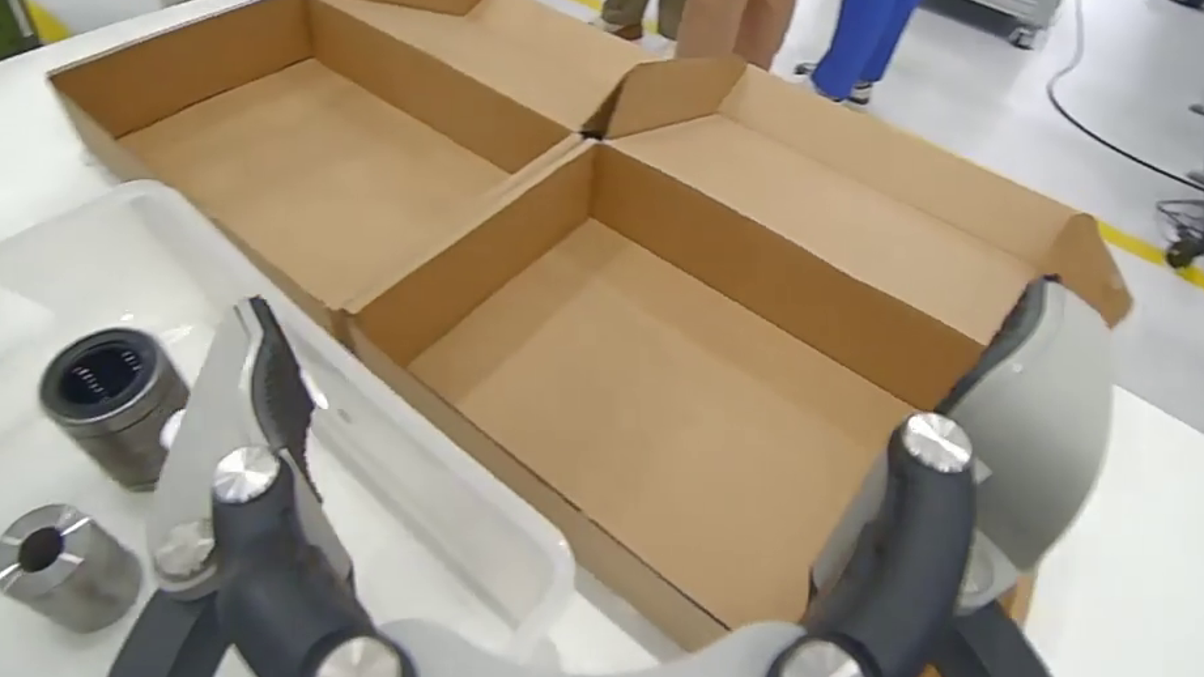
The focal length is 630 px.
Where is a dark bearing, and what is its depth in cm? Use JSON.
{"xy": [114, 405], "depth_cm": 26.1}
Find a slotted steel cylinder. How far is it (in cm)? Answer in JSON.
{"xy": [62, 565], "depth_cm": 23.4}
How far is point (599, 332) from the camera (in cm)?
40.1
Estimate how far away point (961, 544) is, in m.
0.074
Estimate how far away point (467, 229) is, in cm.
36.1
